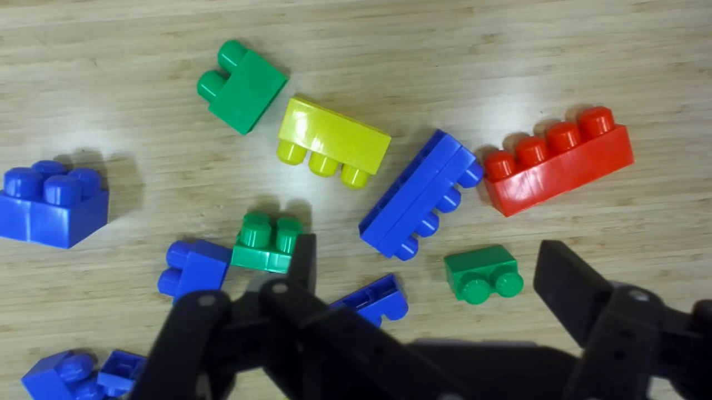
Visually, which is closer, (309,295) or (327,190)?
(309,295)

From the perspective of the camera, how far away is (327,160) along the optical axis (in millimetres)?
370

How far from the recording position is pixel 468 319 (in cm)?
47.1

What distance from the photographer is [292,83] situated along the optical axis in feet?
1.232

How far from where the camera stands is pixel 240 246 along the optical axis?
352mm

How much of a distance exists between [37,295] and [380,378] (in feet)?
1.592

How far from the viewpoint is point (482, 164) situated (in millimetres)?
408

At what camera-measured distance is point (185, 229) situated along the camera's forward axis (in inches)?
16.23

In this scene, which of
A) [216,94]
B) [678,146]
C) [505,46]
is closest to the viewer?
[216,94]

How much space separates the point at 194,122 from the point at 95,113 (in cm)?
8.8

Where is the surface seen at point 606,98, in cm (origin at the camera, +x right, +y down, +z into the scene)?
(24.1, -10.0, 39.4)

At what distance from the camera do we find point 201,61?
364 millimetres

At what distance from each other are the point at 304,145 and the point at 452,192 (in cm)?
14.7

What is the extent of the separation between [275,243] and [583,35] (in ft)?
1.120

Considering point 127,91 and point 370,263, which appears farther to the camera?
point 370,263

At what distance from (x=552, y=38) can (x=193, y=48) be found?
1.063 ft

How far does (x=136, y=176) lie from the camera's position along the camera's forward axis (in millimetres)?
393

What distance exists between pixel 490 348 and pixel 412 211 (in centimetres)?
29.7

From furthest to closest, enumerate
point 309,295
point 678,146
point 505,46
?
1. point 678,146
2. point 505,46
3. point 309,295

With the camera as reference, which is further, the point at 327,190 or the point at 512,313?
the point at 512,313

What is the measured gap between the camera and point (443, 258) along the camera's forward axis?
441 mm

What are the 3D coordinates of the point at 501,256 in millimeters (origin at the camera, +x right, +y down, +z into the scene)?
(148, 56, 417)

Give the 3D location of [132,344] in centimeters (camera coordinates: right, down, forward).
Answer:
(-24.6, 15.7, 44.8)
